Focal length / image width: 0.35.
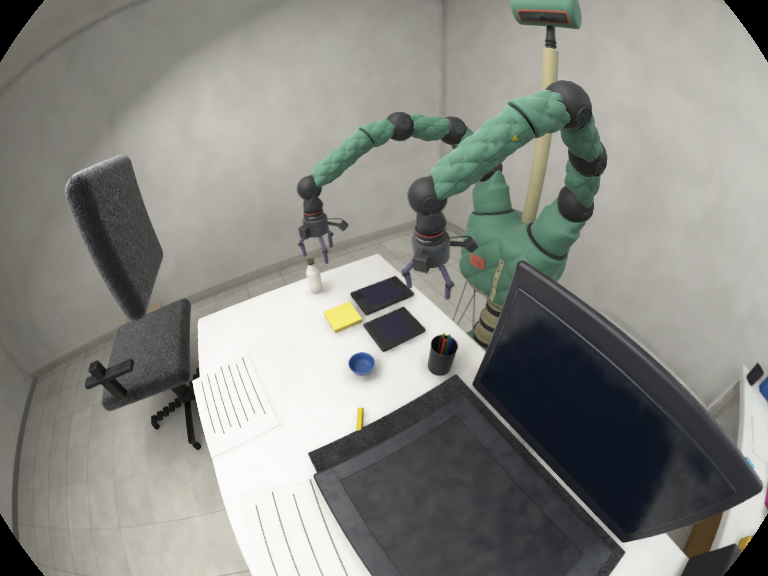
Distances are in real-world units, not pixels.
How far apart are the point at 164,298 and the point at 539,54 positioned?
3711 millimetres

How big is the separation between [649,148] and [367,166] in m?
2.297

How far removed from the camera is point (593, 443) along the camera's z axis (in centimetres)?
31.3

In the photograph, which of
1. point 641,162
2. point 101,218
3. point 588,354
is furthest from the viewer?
point 641,162

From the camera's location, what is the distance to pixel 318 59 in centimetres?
152.2

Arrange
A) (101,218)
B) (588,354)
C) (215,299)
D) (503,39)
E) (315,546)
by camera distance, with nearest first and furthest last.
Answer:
(588,354), (315,546), (101,218), (503,39), (215,299)

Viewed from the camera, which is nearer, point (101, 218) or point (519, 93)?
point (101, 218)

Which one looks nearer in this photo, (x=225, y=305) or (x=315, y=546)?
(x=315, y=546)

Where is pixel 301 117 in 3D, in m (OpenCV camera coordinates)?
(-0.654, -1.351, 1.762)

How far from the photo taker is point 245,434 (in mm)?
552

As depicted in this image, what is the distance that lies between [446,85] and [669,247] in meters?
2.413

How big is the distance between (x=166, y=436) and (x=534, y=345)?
1.947 m

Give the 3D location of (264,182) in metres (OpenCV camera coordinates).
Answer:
(-0.969, -0.855, 1.914)

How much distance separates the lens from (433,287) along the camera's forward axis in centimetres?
218.5

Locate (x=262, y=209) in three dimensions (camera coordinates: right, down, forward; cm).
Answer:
(-102.0, -65.9, 203.1)

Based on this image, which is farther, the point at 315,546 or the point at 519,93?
the point at 519,93

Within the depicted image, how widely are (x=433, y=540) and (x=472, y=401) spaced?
36.1cm

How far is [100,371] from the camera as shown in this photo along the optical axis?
1.914 feet

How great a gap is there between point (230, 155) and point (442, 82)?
212.4 centimetres

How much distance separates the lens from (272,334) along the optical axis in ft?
2.719

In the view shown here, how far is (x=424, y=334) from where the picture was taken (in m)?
0.822

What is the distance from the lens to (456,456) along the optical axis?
1.624ft

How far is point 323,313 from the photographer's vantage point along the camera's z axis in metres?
0.905
